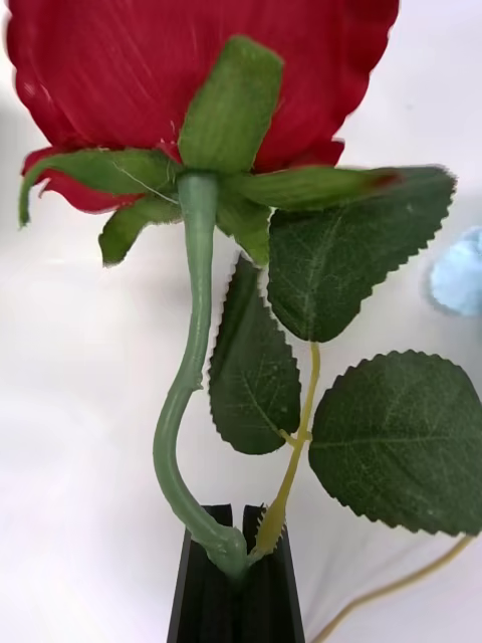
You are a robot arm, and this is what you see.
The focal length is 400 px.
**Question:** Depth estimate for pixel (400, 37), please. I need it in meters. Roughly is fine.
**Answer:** 0.18 m

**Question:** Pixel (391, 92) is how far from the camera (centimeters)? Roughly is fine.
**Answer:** 18 cm

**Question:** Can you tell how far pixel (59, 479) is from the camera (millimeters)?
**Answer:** 214 mm

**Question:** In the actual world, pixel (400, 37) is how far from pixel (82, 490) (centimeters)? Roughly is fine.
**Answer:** 28 cm

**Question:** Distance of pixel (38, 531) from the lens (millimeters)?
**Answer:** 220 mm

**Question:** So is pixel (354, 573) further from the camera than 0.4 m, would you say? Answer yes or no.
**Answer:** no

